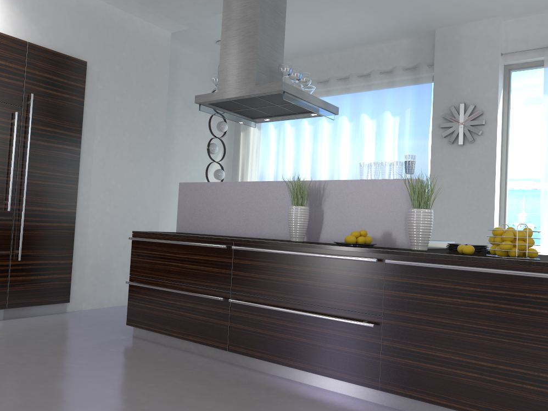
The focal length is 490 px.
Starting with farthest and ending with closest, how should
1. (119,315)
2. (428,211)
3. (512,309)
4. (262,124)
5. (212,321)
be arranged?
(262,124) → (119,315) → (212,321) → (428,211) → (512,309)

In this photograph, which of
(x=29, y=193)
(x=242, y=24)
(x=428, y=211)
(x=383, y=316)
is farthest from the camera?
(x=29, y=193)

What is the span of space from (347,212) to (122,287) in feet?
10.0

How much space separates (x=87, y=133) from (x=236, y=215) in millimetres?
2064

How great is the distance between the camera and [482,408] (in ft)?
7.62

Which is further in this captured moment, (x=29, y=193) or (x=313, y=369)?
(x=29, y=193)

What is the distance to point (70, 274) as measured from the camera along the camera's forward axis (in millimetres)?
4777

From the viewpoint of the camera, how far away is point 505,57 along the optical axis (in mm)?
5649

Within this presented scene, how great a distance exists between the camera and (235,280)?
3290 mm

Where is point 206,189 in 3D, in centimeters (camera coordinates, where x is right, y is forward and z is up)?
(-57, 417, 14)

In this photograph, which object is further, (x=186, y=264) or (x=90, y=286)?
(x=90, y=286)

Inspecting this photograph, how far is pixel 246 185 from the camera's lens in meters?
3.91

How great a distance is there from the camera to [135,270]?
3921 mm

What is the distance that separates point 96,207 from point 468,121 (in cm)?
426

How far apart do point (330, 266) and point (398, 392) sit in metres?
0.76

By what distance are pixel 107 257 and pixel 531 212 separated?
186 inches

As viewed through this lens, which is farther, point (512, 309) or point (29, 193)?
point (29, 193)

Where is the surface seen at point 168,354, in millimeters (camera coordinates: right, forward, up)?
(-754, 3483, -1062)

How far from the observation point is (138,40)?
5.45 metres

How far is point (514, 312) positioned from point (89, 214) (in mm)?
4088

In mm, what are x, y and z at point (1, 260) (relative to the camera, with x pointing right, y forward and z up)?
(-2373, 4254, -483)

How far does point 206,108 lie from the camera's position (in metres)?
4.50

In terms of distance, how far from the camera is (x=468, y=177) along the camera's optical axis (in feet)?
18.6
